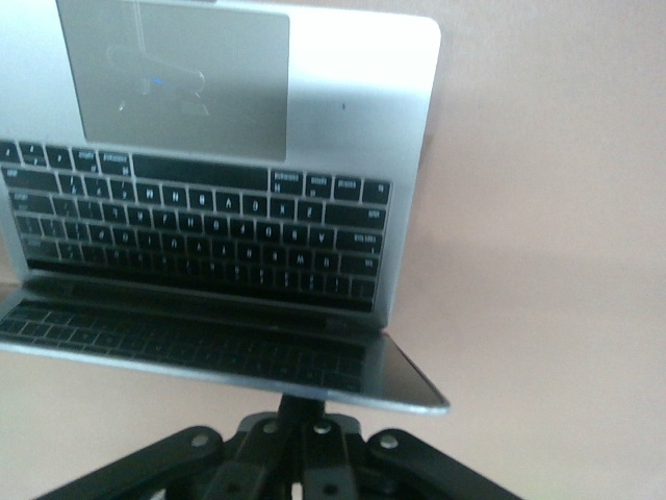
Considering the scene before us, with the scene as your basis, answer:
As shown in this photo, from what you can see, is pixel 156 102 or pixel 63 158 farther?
pixel 63 158

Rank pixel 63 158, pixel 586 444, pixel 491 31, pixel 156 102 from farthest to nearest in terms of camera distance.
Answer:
pixel 586 444 → pixel 63 158 → pixel 156 102 → pixel 491 31

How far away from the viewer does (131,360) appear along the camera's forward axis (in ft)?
0.676

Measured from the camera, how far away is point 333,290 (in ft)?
0.978

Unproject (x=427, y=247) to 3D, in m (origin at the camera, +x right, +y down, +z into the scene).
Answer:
(0.065, -0.003, 0.285)

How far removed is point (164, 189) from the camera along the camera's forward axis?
27.5cm

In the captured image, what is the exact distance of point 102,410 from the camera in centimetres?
39.7

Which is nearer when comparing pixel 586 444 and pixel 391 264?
pixel 391 264

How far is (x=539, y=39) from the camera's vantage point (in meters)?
0.222

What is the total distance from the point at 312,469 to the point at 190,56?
23.2 centimetres

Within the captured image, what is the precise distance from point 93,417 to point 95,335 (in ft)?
0.748

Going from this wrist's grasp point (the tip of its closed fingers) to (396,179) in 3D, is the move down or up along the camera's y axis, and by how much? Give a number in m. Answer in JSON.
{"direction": "up", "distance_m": 0.105}

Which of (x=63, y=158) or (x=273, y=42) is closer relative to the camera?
(x=273, y=42)

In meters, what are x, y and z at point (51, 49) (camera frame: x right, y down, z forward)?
(-0.171, -0.122, 0.241)

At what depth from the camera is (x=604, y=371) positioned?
321 mm

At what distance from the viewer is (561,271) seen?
0.932ft

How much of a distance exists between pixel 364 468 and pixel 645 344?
0.303 metres

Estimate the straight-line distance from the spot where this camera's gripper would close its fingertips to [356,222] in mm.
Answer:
136

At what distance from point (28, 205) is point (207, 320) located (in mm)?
154

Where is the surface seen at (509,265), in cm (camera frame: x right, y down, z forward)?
(12.4, 1.0, 28.5)

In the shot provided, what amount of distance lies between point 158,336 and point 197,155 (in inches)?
4.63

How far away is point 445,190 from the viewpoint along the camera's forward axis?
0.265 meters

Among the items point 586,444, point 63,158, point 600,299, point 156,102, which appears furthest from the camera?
point 586,444

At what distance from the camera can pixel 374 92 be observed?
9.18 inches

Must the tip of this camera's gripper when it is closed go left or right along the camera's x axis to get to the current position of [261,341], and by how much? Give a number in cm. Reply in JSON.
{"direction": "left", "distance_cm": 3.8}

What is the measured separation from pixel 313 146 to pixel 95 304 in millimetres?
202

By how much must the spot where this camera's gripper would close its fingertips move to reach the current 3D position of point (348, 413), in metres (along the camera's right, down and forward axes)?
(0.022, 0.087, 0.203)
